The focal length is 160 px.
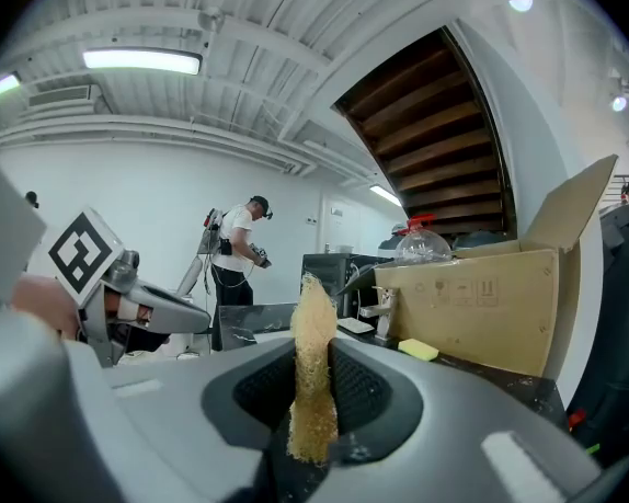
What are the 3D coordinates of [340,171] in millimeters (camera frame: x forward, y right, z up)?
(2703, 444, 1392)

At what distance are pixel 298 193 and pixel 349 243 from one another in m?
1.453

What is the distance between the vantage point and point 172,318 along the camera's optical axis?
0.136 meters

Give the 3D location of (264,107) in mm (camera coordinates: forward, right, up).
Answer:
(1592, -600, 1728)

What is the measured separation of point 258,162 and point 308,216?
4.026 feet

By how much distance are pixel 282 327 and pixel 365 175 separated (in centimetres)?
294.8

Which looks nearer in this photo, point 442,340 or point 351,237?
point 442,340

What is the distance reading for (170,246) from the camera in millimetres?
1749

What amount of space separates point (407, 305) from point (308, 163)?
2.438 meters

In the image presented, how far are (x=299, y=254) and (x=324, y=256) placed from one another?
1.751m

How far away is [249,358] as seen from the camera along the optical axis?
6.9cm

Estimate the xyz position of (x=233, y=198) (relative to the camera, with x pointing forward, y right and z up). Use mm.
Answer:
(2219, -1168, 768)

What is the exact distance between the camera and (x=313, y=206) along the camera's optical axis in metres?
2.964

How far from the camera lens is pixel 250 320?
55.7 centimetres

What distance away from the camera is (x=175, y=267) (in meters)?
1.783

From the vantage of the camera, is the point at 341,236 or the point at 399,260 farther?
the point at 341,236

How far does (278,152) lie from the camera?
6.864ft

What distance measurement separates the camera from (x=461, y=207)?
1.567 meters

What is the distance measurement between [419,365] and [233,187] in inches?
104.93

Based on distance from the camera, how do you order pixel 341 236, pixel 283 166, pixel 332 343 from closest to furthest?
1. pixel 332 343
2. pixel 283 166
3. pixel 341 236

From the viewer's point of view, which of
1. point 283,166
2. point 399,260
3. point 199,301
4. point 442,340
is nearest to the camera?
point 442,340

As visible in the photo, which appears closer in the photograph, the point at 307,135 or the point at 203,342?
the point at 203,342

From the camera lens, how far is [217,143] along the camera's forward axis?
6.083 ft
